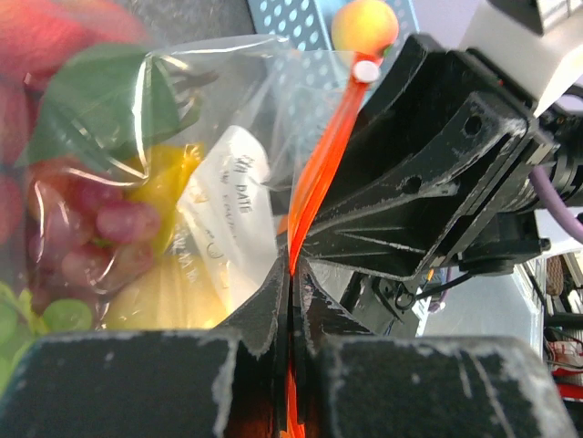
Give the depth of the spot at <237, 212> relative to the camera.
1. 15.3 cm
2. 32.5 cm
1
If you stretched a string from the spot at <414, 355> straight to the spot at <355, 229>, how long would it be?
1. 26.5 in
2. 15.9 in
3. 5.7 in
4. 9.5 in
3
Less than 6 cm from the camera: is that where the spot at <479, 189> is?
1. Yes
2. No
2
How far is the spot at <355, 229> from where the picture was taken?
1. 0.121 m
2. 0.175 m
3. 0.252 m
2
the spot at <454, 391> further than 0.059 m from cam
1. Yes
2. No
2
